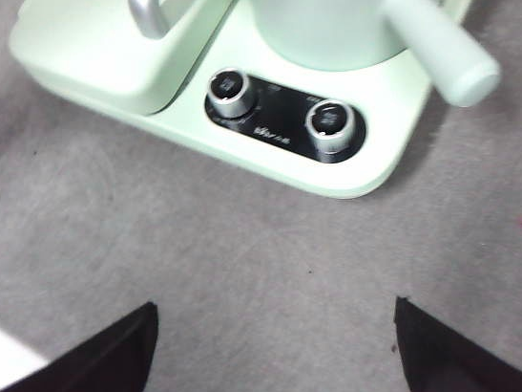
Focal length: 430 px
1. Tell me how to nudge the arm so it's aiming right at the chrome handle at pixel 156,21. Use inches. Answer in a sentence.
Move the gripper 3.5 in to the left and 3.5 in up.
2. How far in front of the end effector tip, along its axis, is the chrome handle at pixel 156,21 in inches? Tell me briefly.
About 9.9 in.
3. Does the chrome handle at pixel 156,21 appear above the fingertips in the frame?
Yes.
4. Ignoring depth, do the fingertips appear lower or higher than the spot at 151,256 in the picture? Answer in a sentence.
In the picture, the fingertips appear lower than the spot at 151,256.
